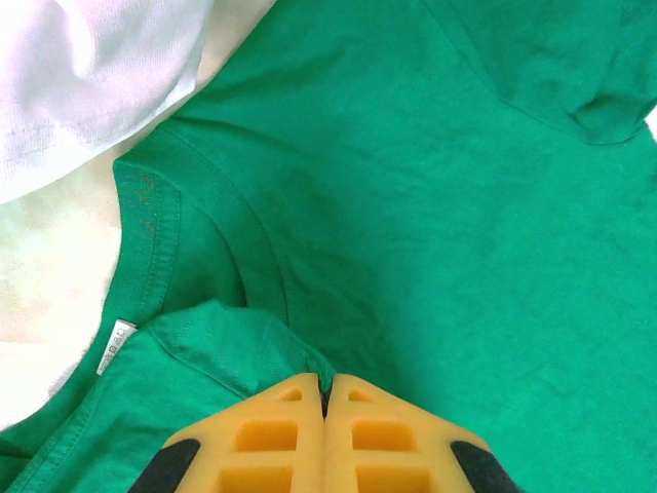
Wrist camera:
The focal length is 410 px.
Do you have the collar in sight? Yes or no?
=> yes
